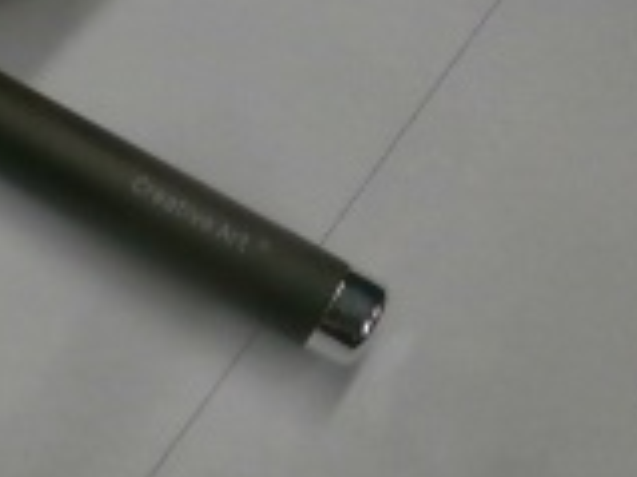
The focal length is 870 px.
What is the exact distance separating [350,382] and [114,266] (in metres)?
0.055

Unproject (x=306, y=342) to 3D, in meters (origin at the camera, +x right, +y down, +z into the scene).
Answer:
(-0.003, 0.021, 0.173)

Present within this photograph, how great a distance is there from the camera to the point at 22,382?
16.0cm

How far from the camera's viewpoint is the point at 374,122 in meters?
0.213

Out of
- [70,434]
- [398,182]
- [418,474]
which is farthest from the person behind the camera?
[398,182]

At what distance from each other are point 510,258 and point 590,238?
2.3 cm

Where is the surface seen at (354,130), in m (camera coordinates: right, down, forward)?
(0.007, -0.025, 0.210)

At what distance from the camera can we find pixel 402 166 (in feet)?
0.689

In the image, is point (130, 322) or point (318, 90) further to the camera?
point (318, 90)

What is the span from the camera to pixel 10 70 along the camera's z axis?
18.7 centimetres

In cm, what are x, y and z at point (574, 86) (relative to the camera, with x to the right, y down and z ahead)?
(6.3, -3.8, 23.8)

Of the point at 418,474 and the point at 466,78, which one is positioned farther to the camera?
the point at 466,78

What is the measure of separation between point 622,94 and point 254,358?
12.5 centimetres

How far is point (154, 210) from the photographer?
0.168 metres

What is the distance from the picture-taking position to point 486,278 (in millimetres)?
205

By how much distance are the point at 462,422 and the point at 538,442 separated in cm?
1.7

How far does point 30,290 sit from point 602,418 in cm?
12.6

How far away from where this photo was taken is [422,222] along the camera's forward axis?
206 millimetres

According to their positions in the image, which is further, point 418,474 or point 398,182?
point 398,182

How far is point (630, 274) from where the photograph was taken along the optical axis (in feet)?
0.717

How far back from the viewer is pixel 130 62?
198 mm

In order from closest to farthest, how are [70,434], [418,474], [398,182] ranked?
1. [70,434]
2. [418,474]
3. [398,182]

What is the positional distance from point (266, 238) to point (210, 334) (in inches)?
0.96
